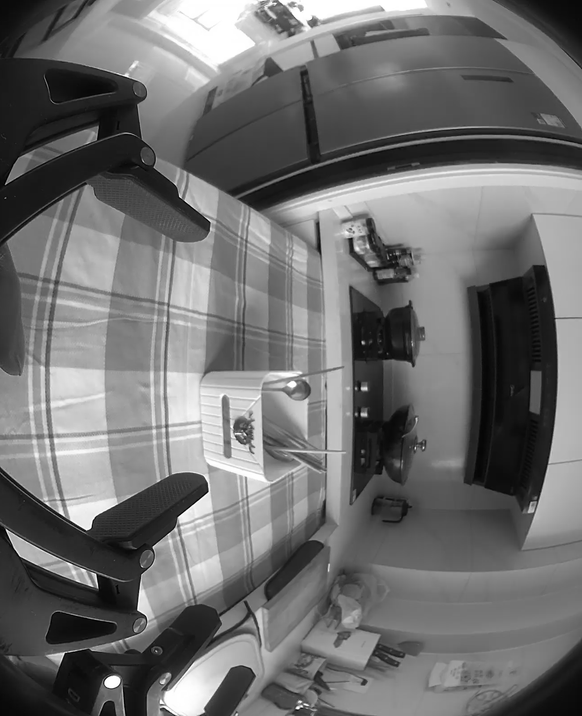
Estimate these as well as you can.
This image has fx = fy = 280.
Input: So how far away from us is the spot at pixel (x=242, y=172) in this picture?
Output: 92.5 cm.
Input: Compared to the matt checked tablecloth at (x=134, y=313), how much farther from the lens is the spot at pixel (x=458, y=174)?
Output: 19.1 cm.
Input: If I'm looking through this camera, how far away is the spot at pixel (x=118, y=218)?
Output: 29.5 cm.
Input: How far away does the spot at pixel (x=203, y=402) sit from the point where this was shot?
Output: 42.0 cm.
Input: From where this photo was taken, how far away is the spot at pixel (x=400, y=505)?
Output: 108.7 cm.
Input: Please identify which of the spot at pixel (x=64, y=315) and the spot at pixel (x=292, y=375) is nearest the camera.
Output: The spot at pixel (x=64, y=315).
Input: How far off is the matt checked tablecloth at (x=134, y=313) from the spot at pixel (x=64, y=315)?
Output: 10.2 cm.
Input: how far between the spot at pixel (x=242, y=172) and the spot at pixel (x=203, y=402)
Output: 95.6 cm.
